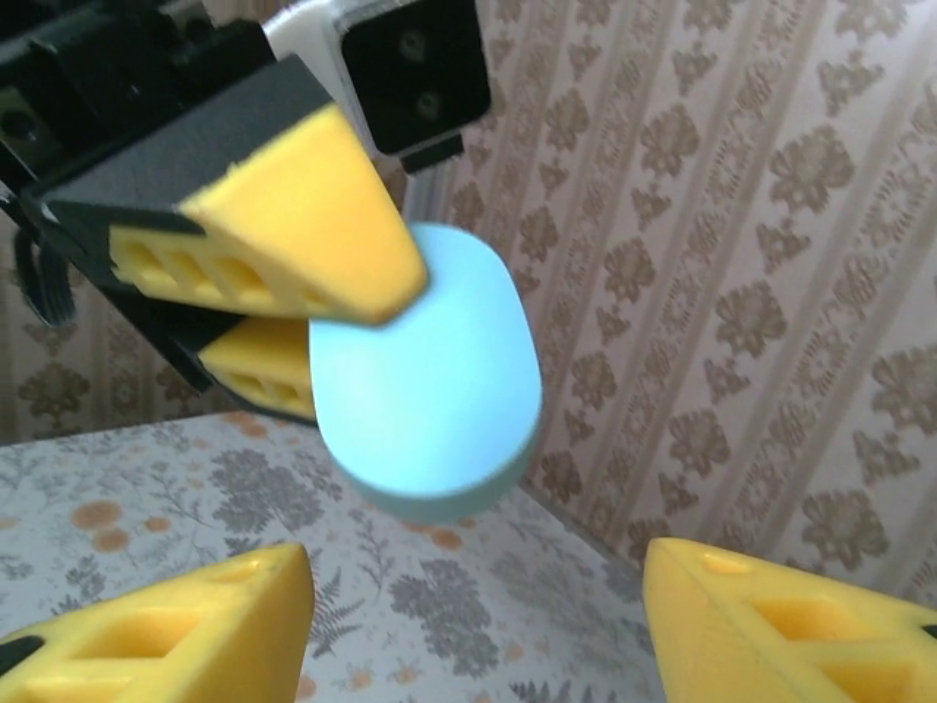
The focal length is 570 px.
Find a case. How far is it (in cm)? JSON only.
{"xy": [426, 387], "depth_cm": 9.5}
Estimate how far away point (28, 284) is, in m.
0.171
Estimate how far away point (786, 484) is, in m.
0.518
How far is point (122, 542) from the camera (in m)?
0.504
